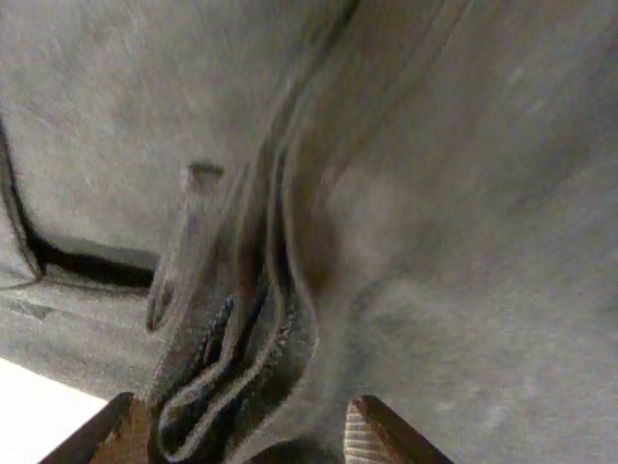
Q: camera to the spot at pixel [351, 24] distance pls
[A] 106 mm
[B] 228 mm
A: [A]
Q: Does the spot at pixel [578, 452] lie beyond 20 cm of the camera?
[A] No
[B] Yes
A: [A]
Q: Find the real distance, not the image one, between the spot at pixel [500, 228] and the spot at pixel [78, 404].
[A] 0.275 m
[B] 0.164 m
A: [B]
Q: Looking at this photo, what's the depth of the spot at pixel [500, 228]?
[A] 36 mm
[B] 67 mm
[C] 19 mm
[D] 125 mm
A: [D]
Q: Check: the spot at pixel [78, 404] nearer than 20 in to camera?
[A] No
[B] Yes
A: [B]
